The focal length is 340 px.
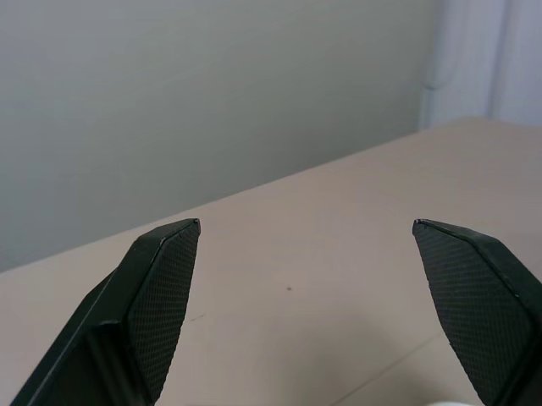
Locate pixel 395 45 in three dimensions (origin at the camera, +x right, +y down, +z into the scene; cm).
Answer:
(33.1, -42.3, 87.2)

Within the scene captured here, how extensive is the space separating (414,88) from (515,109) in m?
0.255

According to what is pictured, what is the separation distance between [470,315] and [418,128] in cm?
105.6

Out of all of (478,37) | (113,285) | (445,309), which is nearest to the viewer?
(113,285)

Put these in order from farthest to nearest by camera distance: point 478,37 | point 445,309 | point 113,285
point 478,37
point 445,309
point 113,285

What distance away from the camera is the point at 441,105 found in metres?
0.963

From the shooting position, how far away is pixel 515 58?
0.803 meters

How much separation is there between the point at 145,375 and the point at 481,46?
3.471 feet

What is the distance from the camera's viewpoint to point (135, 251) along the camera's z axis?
7.2 centimetres

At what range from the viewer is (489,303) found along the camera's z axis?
0.221 ft

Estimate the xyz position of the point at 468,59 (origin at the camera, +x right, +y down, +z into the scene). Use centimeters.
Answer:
(52.5, -38.6, 87.1)

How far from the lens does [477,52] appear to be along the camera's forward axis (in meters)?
0.853

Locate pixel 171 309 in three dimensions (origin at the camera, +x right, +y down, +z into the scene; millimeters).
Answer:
(-23, 24, 76)

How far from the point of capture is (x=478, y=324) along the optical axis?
0.071 m

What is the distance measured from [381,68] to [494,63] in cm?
27.7

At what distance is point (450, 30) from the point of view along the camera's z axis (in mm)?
881

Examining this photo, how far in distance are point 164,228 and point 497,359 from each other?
0.263ft

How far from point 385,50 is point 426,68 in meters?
0.161

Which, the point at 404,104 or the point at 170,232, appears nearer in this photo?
the point at 170,232

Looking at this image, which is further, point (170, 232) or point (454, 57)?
point (454, 57)

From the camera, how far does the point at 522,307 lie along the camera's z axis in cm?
5.9

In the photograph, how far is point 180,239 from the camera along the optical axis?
0.085 m
